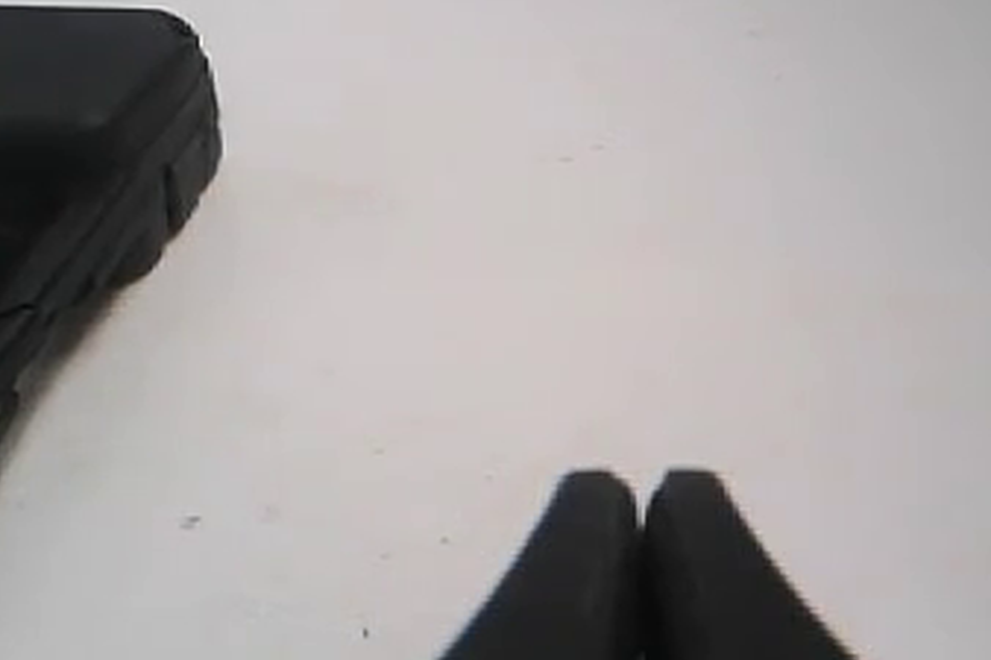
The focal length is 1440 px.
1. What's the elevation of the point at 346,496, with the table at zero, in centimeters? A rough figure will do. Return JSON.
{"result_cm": 0}
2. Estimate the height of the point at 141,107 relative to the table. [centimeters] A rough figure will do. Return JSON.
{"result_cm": 5}
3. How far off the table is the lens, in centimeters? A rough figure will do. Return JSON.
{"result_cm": 27}
